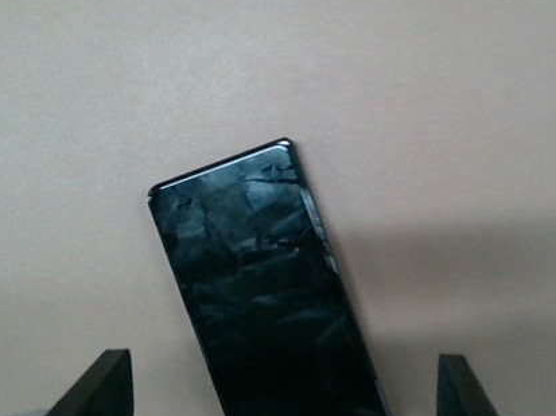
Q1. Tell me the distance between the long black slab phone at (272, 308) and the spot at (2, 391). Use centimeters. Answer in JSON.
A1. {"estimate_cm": 14.2}

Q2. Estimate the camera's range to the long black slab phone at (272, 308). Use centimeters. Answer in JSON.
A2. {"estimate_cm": 24.0}

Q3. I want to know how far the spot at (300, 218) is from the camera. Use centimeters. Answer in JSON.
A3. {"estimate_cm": 23.6}

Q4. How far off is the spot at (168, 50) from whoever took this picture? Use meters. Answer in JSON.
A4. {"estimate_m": 0.247}

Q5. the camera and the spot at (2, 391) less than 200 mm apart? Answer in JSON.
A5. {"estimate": false}

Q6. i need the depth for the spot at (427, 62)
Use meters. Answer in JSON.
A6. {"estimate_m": 0.233}

